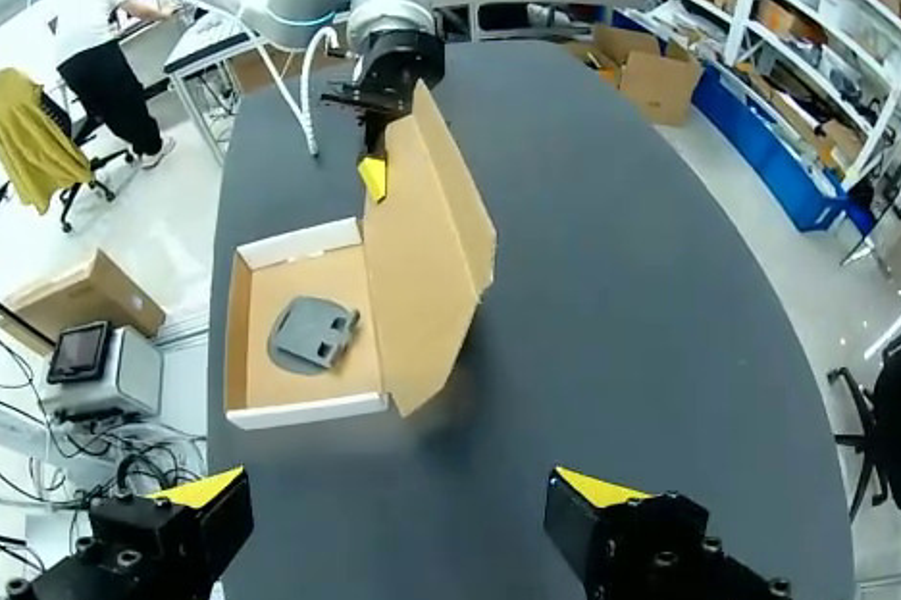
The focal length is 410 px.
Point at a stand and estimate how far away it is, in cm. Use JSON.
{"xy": [312, 331], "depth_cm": 38.3}
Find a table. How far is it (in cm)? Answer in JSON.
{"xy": [649, 260], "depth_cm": 40.0}
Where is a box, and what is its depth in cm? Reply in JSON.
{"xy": [305, 408], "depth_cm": 33.3}
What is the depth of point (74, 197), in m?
1.971
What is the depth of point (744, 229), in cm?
129.2
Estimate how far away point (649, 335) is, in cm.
36.0
